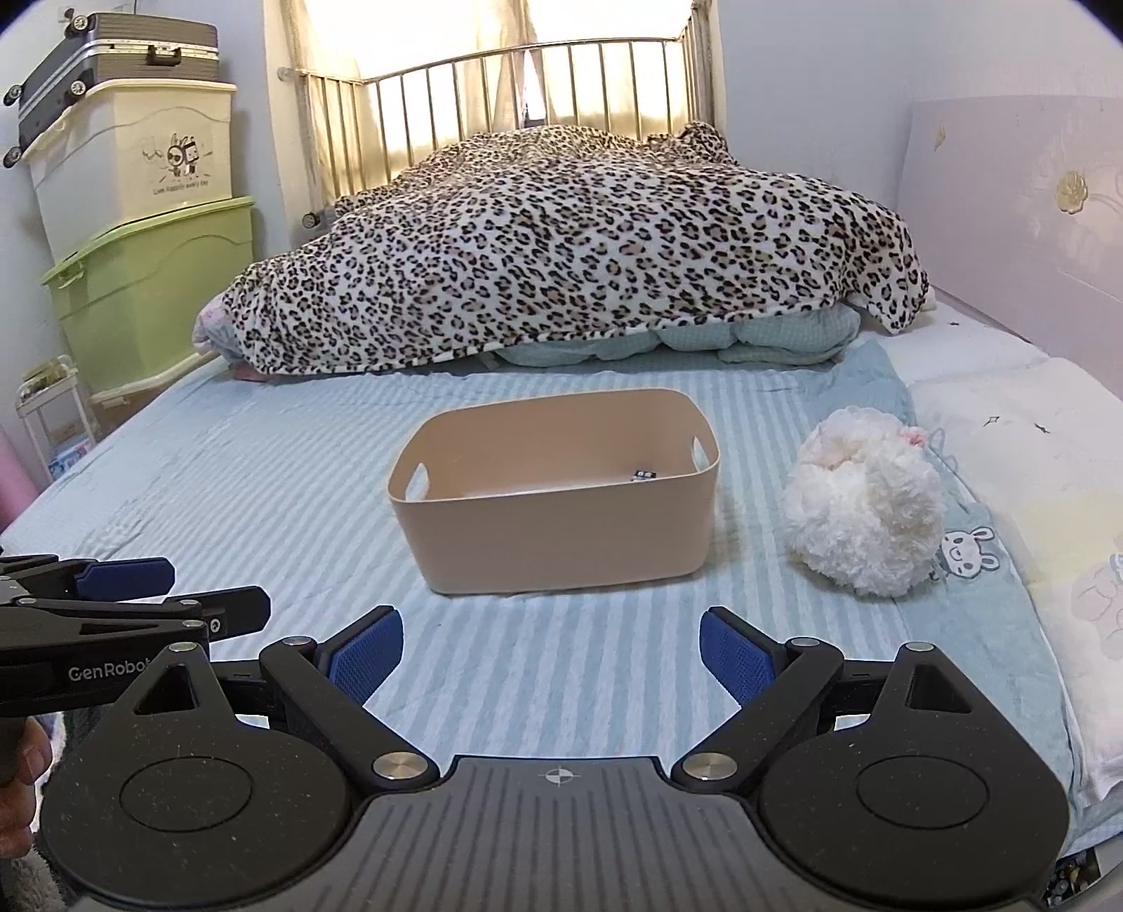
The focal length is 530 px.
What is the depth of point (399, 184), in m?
1.53
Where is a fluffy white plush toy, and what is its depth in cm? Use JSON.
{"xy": [864, 506], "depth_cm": 41.4}
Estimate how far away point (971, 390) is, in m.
0.59
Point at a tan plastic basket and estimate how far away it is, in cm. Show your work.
Position in the image: (562, 541)
Edges: (393, 509), (716, 478)
Span in pixels = sqrt((716 - 393)^2 + (509 - 478)^2) = 324 px
Physical span: about 27.4 cm
Depth = focal length * physical span / span in pixels = 530 * 27.4 / 324 = 44.8 cm
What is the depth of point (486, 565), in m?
0.46
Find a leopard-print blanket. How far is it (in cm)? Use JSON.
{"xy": [583, 246], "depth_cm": 82.4}
